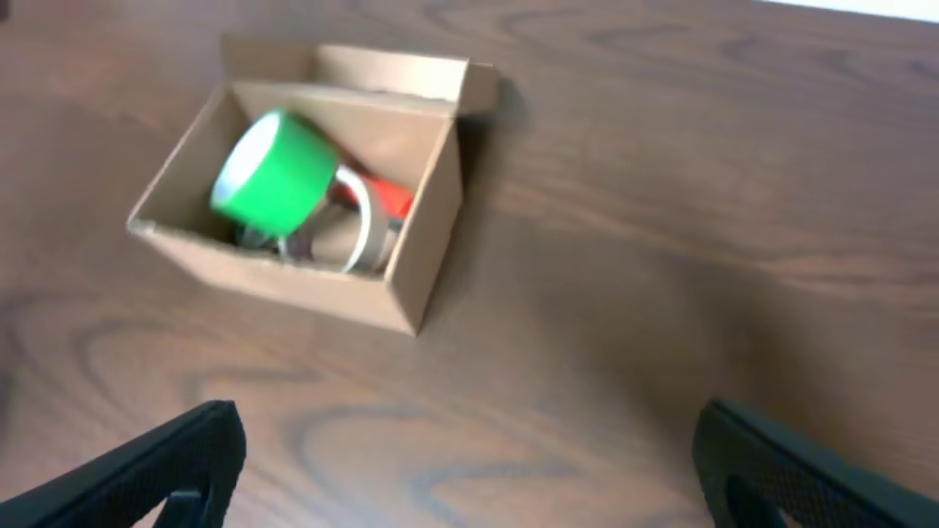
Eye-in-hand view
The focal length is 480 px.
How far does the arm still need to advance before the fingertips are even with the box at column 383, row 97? Roughly 29.2 centimetres.
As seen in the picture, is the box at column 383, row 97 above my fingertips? Yes.
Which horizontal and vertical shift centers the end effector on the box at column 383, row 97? Left by 6.1 centimetres and up by 3.6 centimetres.
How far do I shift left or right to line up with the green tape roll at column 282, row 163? Left by 13.0 centimetres.
